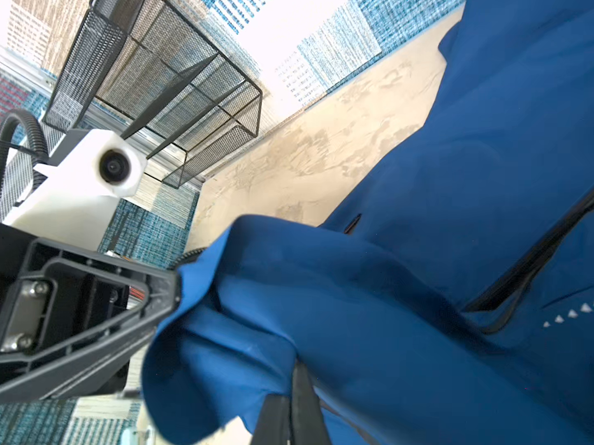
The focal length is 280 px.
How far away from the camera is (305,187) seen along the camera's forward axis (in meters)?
0.517

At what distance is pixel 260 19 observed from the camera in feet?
1.712

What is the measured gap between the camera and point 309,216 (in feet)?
1.558

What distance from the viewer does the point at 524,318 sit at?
20.5 centimetres

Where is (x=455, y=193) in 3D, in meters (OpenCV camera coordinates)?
(0.149, -0.025, 0.268)

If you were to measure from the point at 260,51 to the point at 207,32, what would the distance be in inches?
4.21

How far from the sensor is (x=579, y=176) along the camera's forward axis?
0.217 metres

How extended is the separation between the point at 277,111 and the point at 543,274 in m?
0.596

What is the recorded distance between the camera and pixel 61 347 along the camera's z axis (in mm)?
110

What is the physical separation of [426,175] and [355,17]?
0.368 metres

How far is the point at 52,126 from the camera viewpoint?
56.0 cm

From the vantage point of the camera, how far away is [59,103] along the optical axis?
517 mm

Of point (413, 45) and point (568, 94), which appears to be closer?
point (568, 94)

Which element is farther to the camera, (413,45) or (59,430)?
(59,430)

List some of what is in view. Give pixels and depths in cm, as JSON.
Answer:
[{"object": "jacket", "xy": [518, 110], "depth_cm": 26.1}]

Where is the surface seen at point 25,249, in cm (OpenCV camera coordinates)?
(-12.8, 1.2, 12.8)

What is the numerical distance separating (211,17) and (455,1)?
1.395 feet
